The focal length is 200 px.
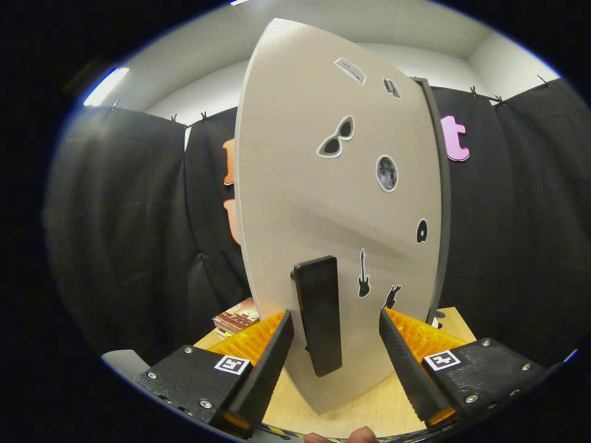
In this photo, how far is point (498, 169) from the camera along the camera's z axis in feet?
1.836

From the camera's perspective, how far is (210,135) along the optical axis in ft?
3.968

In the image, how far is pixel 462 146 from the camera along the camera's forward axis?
2.112 ft

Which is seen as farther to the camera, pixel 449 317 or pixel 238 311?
pixel 238 311

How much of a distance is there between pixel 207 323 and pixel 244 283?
0.472 metres

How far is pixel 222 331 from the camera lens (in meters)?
0.760

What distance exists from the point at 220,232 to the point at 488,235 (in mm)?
1493

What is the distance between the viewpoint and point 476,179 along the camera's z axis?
631 mm

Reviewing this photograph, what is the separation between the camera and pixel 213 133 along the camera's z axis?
1.199 metres

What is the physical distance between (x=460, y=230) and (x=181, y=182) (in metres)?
1.693

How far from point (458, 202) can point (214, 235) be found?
4.543 feet

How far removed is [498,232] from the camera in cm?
58.9

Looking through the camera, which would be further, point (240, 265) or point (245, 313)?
point (240, 265)

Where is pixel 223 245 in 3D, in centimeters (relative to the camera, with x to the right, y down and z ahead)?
(-46.7, 16.5, 122.7)

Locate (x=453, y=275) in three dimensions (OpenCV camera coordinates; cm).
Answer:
(73.8, 29.9, 71.0)

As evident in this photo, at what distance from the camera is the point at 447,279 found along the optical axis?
0.724m

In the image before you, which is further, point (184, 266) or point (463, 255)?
point (184, 266)
